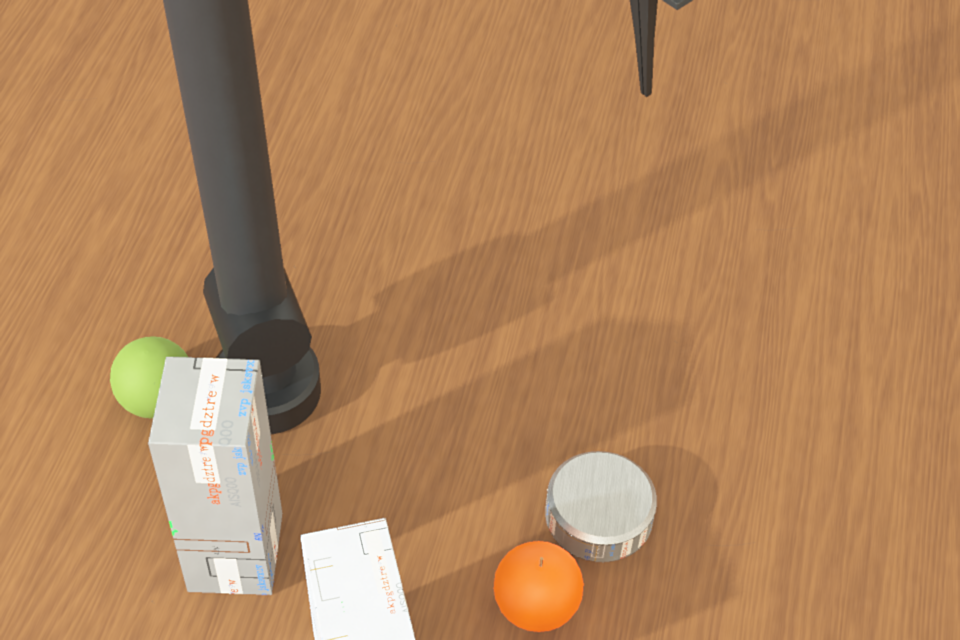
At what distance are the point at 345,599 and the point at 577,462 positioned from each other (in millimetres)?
269

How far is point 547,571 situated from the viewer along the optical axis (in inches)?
41.64

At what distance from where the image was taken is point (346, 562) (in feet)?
3.165

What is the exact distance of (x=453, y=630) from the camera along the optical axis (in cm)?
109.3

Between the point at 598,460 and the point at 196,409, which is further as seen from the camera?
the point at 598,460

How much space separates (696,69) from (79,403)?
0.705 meters

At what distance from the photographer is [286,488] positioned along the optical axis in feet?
3.832

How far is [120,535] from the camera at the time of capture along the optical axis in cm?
113.7

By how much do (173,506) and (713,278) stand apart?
0.550m

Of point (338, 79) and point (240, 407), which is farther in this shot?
point (338, 79)

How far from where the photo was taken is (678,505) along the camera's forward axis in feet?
3.830

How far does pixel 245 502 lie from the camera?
1006 millimetres

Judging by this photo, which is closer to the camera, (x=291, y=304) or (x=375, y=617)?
(x=375, y=617)

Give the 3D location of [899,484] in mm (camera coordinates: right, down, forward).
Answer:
(340, 133, 1186)

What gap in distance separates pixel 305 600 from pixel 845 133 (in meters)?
0.719

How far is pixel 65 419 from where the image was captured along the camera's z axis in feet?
3.953

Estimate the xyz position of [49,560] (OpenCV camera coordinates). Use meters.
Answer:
(-0.330, 0.185, 1.122)
